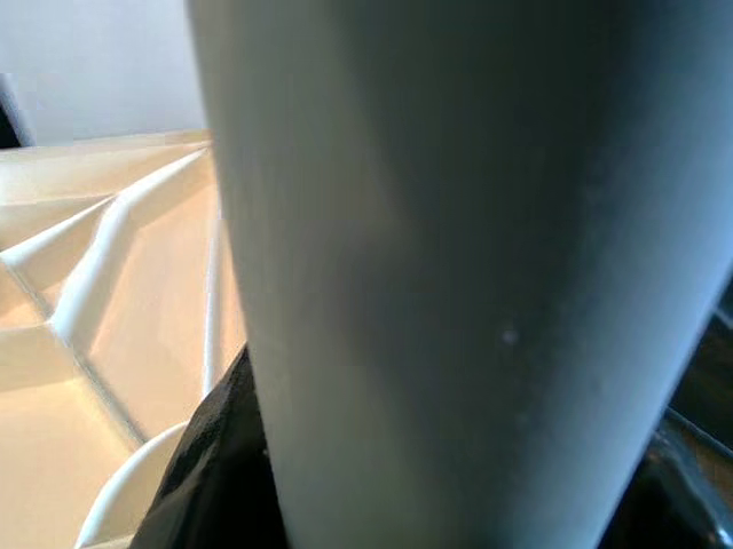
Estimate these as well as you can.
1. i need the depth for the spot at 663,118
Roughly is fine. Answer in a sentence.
The image puts the spot at 663,118 at a depth of 39 mm.
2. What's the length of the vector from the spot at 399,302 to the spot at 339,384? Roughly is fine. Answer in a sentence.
distance from the spot at 399,302 to the spot at 339,384 is roughly 13 mm
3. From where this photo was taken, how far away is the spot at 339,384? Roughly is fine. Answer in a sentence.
The spot at 339,384 appears at a camera distance of 52 mm.
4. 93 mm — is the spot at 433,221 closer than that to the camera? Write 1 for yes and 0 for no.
1
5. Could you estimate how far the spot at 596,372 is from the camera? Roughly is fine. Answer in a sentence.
The z-distance from the camera to the spot at 596,372 is 49 mm.
